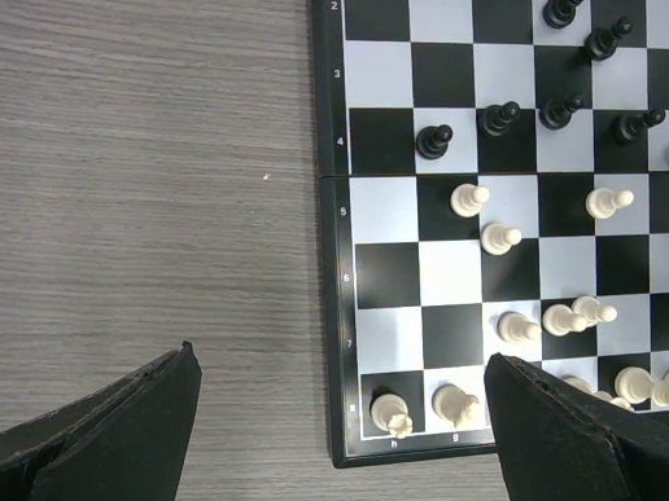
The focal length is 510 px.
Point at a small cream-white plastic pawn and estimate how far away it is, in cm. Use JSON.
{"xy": [388, 411], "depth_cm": 23.9}
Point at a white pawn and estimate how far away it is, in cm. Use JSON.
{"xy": [468, 197], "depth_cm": 23.8}
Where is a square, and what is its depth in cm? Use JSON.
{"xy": [449, 263], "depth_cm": 24.9}
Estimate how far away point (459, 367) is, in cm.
25.3
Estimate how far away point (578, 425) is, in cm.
9.2
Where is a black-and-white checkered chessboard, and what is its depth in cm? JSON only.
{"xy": [409, 61], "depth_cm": 24.1}
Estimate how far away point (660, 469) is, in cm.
6.9
